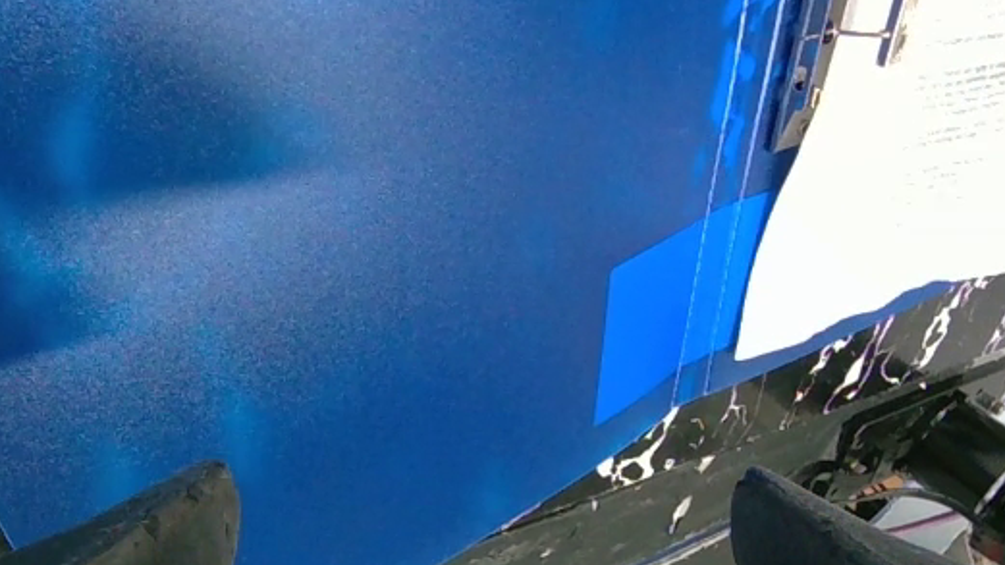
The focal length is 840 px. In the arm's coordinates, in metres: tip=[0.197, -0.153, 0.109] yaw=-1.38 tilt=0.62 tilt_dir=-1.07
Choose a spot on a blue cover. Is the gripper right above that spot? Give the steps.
Blue cover: pixel (251, 162)
Where the gripper would land: (275, 246)
Error right in the picture ≈ -0.002 m
Error up in the picture ≈ 0.023 m
Picture right, in the arm's axes = (cos(yaw), sin(yaw)) = (cos(-1.38), sin(-1.38)) = (0.190, -0.982)
Picture up, in the arm's axes = (-sin(yaw), cos(yaw)) = (0.982, 0.190)
Move = error right · picture right + error up · picture up = -0.002 · (0.190, -0.982) + 0.023 · (0.982, 0.190) = (0.022, 0.006) m
New position = tip + move = (0.197, -0.153) + (0.022, 0.006) = (0.219, -0.147) m
Distance to move = √(0.022² + 0.006²) = 0.023 m
Lined up (within 0.02 m)? 0.023 ≥ 0.02, so no
